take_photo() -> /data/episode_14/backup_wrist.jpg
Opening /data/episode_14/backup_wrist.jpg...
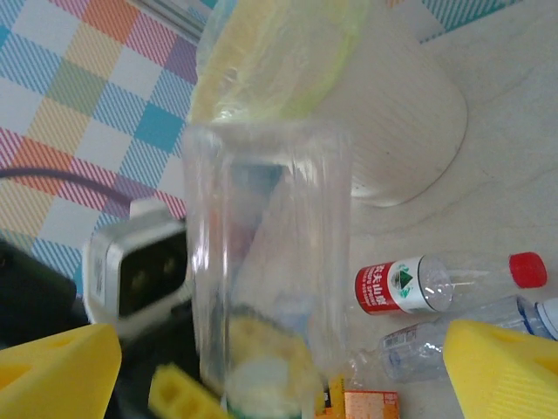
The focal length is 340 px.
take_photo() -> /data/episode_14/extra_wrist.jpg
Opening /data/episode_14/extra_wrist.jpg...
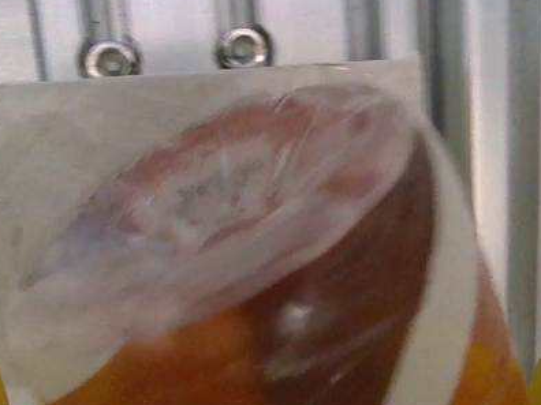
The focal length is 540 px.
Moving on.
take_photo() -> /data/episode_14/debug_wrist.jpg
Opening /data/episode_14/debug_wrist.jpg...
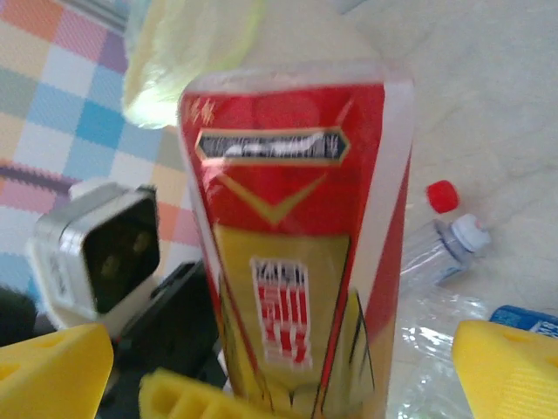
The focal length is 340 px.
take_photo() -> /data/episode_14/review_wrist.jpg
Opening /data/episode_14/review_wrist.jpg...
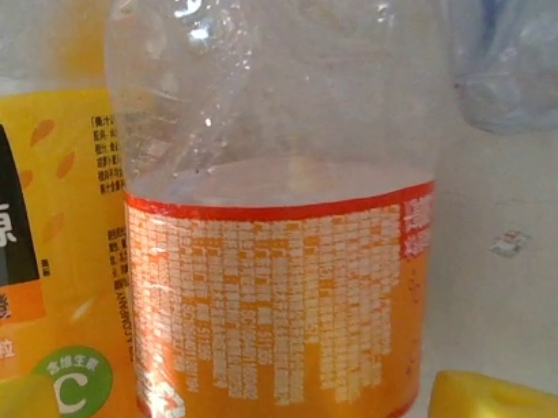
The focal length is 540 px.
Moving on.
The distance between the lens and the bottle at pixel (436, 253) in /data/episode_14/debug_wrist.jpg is 32.4 cm.
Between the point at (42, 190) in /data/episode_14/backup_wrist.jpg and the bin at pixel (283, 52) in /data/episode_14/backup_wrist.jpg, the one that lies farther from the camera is the point at (42, 190) in /data/episode_14/backup_wrist.jpg.
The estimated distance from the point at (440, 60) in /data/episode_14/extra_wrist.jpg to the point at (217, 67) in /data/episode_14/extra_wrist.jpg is 4.9 cm.
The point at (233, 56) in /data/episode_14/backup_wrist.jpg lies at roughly 52.7 cm from the camera.
